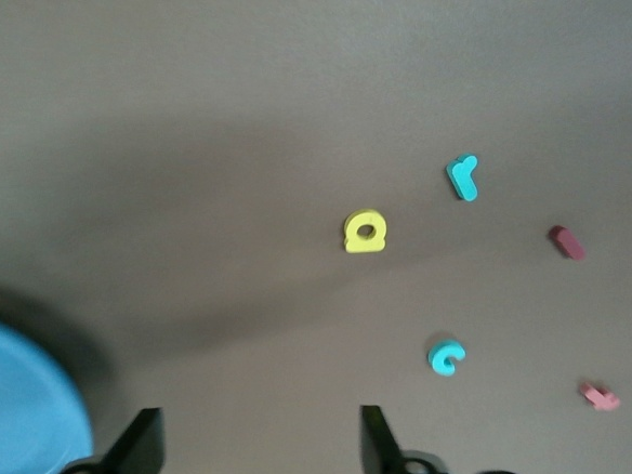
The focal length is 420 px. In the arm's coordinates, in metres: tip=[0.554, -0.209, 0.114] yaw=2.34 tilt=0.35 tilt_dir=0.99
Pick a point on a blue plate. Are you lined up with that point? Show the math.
Blue plate: pixel (15, 424)
Spot straight below the gripper: (257, 288)
Error right in the image ≈ -0.170 m
Error up in the image ≈ -0.091 m
Image right, in the arm's axes = (cos(yaw), sin(yaw)) = (cos(2.34), sin(2.34)) = (-0.696, 0.718)
Image up, in the arm's axes = (-sin(yaw), cos(yaw)) = (-0.718, -0.696)
Move = error right × image right + error up × image up = -0.170 × (-0.696, 0.718) + (-0.091) × (-0.718, -0.696) = (0.184, -0.059) m
New position = tip + move = (0.554, -0.209) + (0.184, -0.059) = (0.738, -0.268) m
Distance to move = √(0.184² + (-0.059)²) = 0.193 m
Lined up (within 0.02 m)? 0.193 ≥ 0.02, so no
